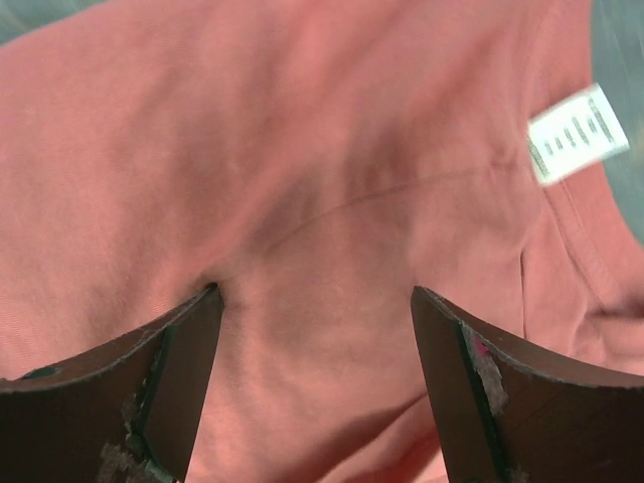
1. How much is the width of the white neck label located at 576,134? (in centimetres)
I'd say 4.1 cm.
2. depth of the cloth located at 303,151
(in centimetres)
Looks like 14.7 cm.
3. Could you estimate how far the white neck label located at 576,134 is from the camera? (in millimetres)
It's 163 mm away.
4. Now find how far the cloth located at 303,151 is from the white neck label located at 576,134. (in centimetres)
Best guess: 11.5 cm.
